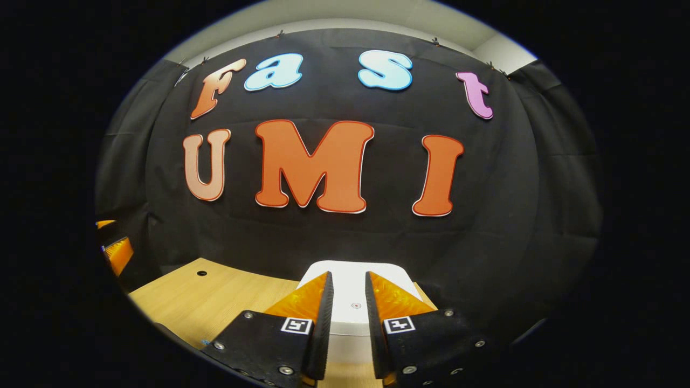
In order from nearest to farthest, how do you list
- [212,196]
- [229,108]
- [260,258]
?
1. [229,108]
2. [212,196]
3. [260,258]

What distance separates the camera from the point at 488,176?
0.486m

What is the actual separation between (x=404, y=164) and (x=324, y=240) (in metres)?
0.372

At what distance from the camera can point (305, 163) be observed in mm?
475

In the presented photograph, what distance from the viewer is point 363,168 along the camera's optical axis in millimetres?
486

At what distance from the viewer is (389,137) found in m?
0.460

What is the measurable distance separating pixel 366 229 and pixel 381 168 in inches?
8.70

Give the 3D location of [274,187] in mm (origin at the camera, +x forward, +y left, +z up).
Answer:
(499, 221, 41)

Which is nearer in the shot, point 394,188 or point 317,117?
point 317,117

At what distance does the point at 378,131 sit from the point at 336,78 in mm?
245

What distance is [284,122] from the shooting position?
0.442 meters

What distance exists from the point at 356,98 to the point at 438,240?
2.016ft

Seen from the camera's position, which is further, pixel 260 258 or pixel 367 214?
pixel 260 258

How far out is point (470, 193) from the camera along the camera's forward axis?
0.506 m

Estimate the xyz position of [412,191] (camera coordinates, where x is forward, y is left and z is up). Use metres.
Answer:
(0.508, -0.204, 0.028)

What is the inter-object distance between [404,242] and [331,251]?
0.838 ft

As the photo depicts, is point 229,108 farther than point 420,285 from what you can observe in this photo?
No

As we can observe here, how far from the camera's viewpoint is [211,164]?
1.549 ft

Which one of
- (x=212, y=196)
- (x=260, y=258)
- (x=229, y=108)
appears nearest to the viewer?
(x=229, y=108)

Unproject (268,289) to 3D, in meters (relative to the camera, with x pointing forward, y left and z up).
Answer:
(0.546, 0.304, -0.399)

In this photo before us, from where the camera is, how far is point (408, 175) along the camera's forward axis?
49.4 cm

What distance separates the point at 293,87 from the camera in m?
0.417

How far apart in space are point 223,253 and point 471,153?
3.583 feet
